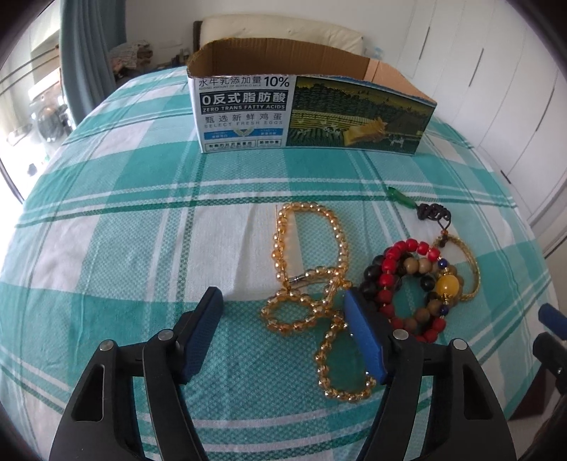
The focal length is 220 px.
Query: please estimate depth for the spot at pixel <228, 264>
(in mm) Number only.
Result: 135
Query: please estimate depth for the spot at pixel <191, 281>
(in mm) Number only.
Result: 124
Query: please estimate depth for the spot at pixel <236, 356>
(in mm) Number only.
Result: 102
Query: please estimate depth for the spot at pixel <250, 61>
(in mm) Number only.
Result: 266
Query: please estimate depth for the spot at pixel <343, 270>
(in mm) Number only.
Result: 135
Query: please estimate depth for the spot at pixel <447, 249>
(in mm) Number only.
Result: 161
